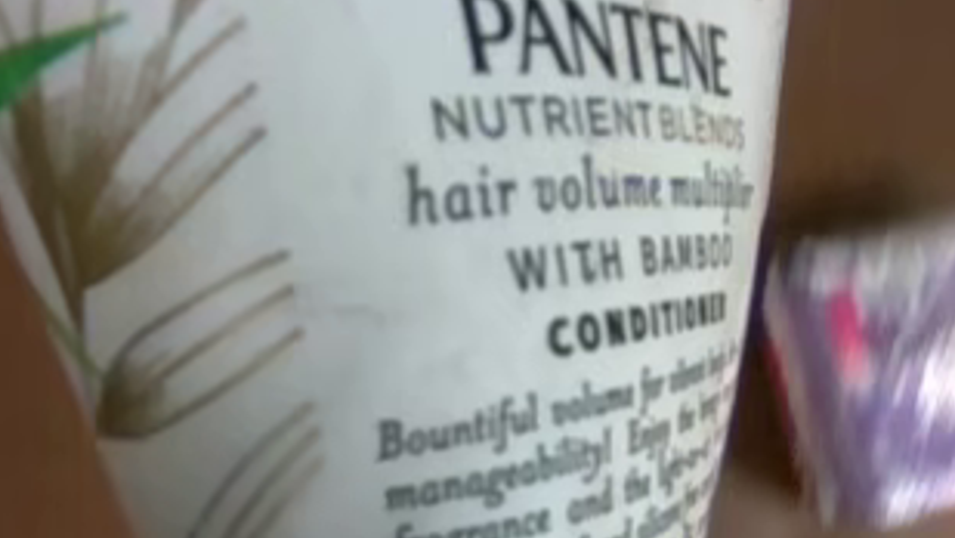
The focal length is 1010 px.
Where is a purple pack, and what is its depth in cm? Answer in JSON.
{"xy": [928, 406], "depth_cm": 45.5}
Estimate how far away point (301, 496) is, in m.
0.066
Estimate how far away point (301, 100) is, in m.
0.062
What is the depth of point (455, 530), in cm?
6.7
